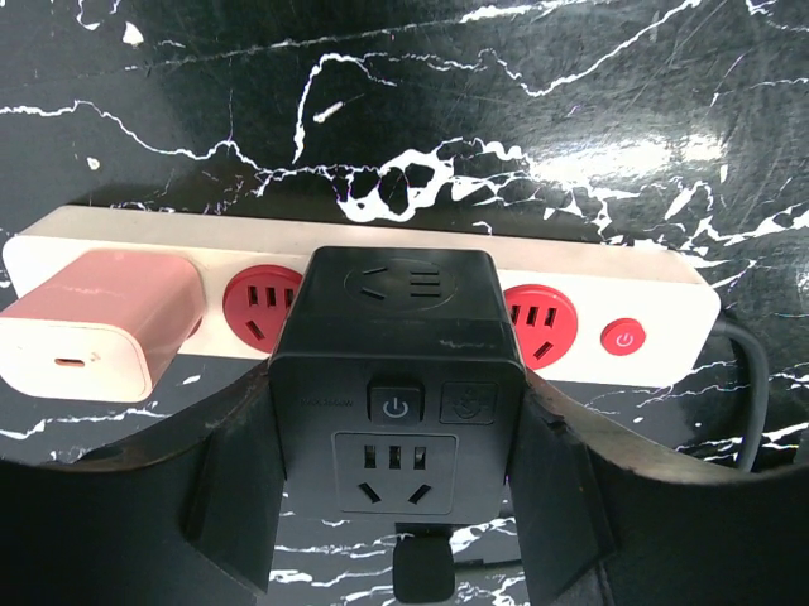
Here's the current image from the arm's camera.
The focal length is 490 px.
Which appears later when sweeping across the photo from right to left, the red switch or the plug?

the plug

Sweeping sideways from the photo's centre, which direction gets you to the edge without ever passing the cream power strip, right or left?

left

Taking x as the pixel column, increasing rightward, which object would argmax over x return: the plug or the red switch?

the red switch

If a depth map placed the plug at the distance where the cream power strip really is, would the mapped distance for the plug be too low or too high?

too high

Suppose you list the objects from nearest to farthest relative to the camera. Is the plug listed later than the red switch?

no

If you push the cream power strip toward the centre of the photo, on which side of it are you, left or right?

right

